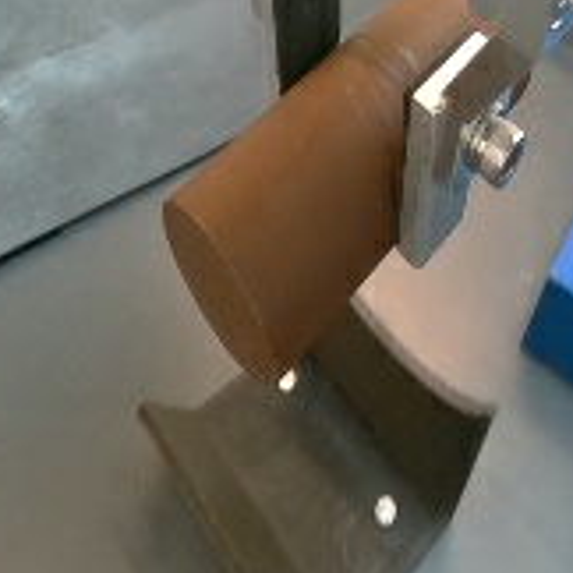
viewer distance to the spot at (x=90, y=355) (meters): 0.326
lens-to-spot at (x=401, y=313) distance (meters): 0.353
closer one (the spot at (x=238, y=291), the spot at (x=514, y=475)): spot at (x=238, y=291)
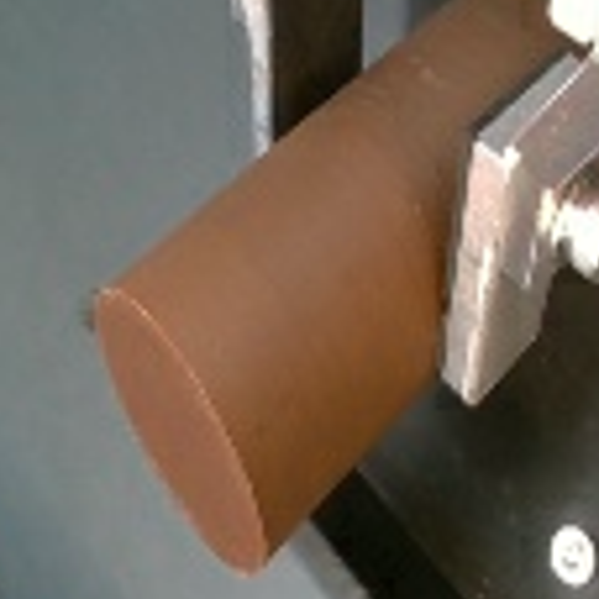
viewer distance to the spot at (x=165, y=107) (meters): 0.290
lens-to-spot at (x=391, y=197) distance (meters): 0.139
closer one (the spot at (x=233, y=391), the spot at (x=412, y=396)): spot at (x=233, y=391)
